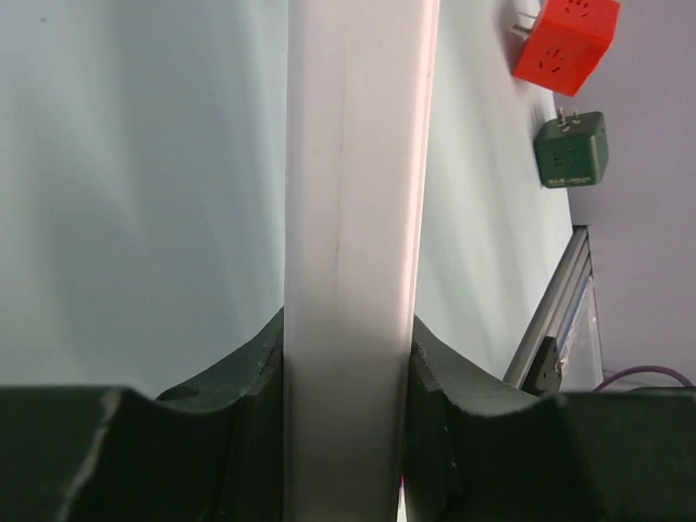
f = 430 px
**Does the spot at <408, 44> fall at a range of less than 0.06 meters from the camera? Return a boolean.**
False

**Does the spot at <546, 260> fall at a range of less than 0.7 meters from the camera? Return a boolean.**
True

**Does the spot at <463, 377> fall at a range of less than 0.1 meters from the camera? Return a boolean.**
True

**Does the spot at <633, 65> fall at a range of less than 1 meter from the camera? Return a boolean.**
True

**Does the spot at <424, 378> fall at a range of less than 0.061 meters from the camera? Return a boolean.**
False

**Does the spot at <406, 206> fall at a range of less than 0.16 meters from the camera? Return a boolean.**
True

**Estimate the camera's range to the spot at <239, 386>. Measure in m.**
The spot at <239, 386> appears at a camera distance of 0.079 meters.

